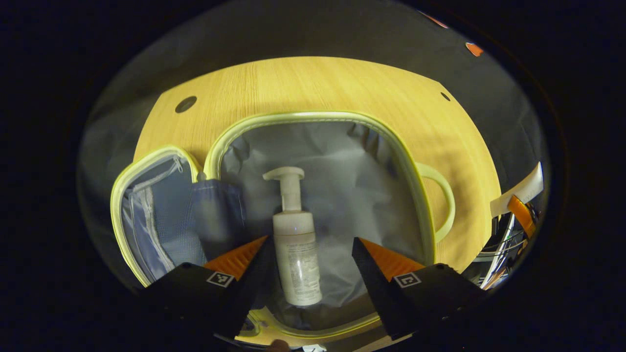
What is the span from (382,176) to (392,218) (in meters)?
0.069

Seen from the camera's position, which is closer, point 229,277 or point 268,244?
point 229,277

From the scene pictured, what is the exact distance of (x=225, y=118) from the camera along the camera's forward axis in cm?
24.2

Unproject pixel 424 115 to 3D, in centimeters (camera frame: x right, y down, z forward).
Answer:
(30.2, -19.4, 30.7)

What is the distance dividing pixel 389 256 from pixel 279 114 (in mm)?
207

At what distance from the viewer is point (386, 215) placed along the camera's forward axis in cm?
19.2

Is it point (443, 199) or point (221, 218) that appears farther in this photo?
point (443, 199)

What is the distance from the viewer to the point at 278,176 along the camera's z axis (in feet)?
0.586

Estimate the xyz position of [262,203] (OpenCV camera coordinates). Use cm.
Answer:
(-6.4, 3.6, 19.4)

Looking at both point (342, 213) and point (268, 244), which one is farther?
point (342, 213)

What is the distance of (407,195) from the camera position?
0.169 metres

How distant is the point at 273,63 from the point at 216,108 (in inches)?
8.63

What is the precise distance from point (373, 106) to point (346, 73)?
0.495ft

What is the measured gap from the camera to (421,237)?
14.3 centimetres

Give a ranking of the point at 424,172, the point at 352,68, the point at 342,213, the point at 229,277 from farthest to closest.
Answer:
the point at 352,68 > the point at 424,172 > the point at 342,213 > the point at 229,277

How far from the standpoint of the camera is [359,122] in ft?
0.622

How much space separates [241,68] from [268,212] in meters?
0.419

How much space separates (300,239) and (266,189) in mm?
91

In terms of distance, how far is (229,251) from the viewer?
12.2 centimetres

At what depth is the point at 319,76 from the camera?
0.302 m

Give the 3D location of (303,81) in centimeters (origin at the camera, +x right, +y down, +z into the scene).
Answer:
(-1.9, -24.9, 29.1)

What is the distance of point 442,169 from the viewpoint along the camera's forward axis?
25.5 cm

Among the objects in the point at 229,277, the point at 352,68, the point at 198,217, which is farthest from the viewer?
the point at 352,68
